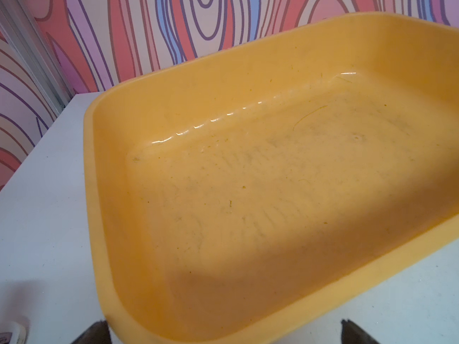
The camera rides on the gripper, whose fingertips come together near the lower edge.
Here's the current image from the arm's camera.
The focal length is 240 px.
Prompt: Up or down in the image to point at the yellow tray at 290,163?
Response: up

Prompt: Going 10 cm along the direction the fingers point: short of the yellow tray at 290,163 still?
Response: yes

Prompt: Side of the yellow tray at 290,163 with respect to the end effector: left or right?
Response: right

